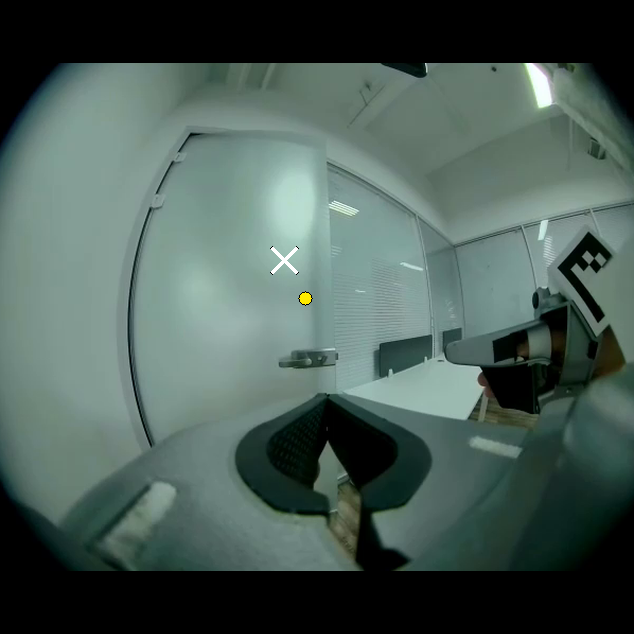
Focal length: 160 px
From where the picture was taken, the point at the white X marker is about 74.8 centimeters away.
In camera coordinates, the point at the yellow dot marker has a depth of 78.9 centimeters.
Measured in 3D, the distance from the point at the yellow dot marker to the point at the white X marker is 21.4 centimeters.
